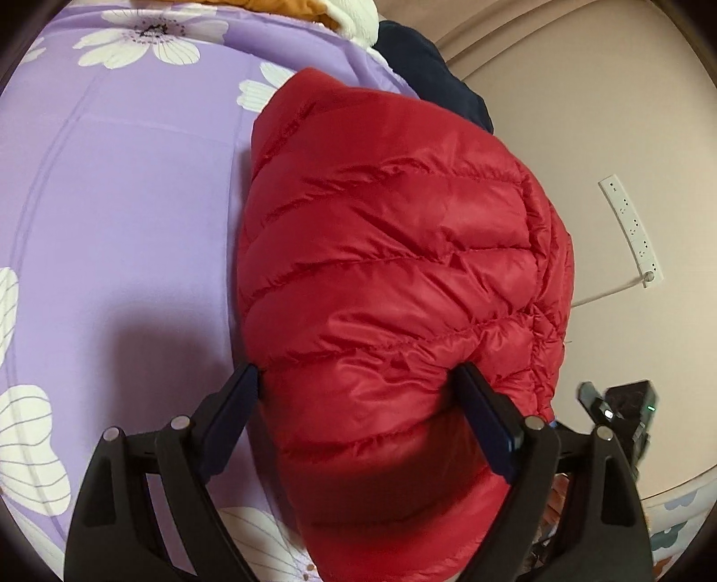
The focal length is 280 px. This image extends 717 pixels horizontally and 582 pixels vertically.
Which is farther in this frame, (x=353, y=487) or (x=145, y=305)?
(x=145, y=305)

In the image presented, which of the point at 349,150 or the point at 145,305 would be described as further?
the point at 145,305

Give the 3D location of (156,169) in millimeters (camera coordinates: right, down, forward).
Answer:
(-151, -91, 147)

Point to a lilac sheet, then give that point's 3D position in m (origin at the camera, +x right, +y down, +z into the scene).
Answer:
(134, 215), at (-0.148, -0.051, 0.130)

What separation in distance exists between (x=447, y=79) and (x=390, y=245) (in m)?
0.53

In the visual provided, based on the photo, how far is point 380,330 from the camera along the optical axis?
0.09 meters

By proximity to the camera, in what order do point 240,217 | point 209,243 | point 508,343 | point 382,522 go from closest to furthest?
point 382,522 → point 508,343 → point 209,243 → point 240,217

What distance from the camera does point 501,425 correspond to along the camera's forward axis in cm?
7.1

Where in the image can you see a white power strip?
(632, 230)

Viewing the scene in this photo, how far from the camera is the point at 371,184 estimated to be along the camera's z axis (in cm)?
10.0

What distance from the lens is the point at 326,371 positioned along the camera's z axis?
0.301 ft

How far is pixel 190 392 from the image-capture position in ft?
0.41

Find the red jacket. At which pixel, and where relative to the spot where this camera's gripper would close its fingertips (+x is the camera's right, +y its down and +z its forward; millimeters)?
[395,278], offset (13, -40, -35)

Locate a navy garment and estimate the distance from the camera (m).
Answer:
(429,85), 0.397 m

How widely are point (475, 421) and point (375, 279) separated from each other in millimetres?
64

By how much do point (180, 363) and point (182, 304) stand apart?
36 mm

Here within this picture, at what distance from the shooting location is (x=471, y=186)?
0.10 meters

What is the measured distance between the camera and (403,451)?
0.302 ft

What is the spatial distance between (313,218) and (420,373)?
2.86 inches

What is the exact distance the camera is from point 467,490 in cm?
8.4

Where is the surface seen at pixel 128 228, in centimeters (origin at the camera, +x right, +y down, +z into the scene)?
(-14.7, -4.1, 12.6)
